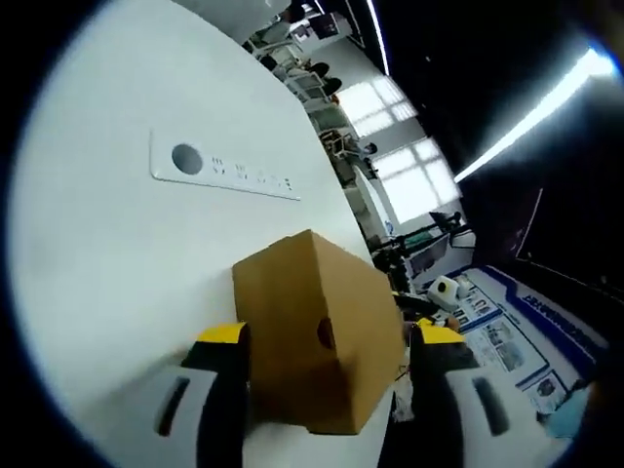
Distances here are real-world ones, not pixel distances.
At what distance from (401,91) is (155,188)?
18.468ft

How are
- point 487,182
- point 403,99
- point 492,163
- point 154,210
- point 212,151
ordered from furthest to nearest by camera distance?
point 403,99
point 487,182
point 492,163
point 212,151
point 154,210

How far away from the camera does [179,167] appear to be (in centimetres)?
21.7

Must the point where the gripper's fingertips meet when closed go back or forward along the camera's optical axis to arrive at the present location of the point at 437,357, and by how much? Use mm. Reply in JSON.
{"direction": "back", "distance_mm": 55}

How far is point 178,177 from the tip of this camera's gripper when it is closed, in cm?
24.5

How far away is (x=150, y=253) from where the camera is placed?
0.15 metres

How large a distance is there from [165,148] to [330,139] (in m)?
4.37

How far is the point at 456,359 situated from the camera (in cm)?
6.4

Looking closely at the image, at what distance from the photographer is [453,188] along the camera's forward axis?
4.01 metres

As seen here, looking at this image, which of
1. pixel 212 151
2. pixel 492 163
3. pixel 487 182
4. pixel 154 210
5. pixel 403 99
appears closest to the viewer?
pixel 154 210

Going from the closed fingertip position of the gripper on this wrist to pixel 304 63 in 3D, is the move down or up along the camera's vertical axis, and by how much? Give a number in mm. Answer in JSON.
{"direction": "up", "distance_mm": 2509}

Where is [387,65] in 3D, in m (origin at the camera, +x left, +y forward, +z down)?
(-1.527, 3.608, -4.247)

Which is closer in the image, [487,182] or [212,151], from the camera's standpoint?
[212,151]

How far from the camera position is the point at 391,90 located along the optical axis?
4025mm

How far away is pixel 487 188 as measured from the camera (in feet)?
9.50

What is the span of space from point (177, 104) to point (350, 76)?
5.67 meters

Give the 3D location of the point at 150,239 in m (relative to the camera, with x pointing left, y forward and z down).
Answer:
(0.181, 0.154, 0.003)

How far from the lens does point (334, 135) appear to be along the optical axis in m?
4.05

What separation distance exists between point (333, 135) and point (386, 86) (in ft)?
6.99

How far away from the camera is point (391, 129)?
13.950ft

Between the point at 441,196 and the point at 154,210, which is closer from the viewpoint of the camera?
the point at 154,210

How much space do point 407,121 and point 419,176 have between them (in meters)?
1.43

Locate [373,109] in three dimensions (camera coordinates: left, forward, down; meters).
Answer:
(-1.180, 4.275, -3.135)

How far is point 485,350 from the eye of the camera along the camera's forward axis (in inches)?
61.69

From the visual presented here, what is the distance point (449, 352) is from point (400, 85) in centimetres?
576.9

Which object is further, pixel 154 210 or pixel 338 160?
pixel 338 160

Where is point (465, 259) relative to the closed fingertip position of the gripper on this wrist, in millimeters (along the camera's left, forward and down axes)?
(-3246, 3843, 483)
